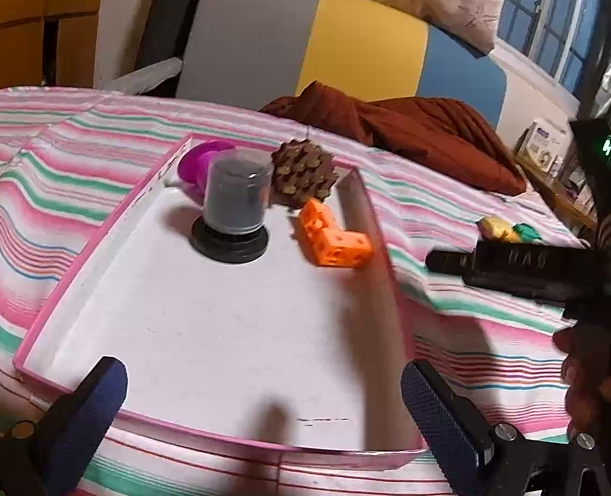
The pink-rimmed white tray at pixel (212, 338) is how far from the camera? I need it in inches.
The depth is 6.9 inches.
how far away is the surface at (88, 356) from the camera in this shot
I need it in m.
Looks like 0.140 meters.
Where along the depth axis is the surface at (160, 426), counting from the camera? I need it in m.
About 0.106 meters from the camera.
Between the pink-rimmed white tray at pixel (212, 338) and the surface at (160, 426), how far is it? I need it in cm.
Close to 7.3 centimeters.
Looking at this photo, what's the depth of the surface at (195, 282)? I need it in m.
I'd estimate 0.204 meters.
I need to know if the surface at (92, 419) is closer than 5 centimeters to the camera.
nope
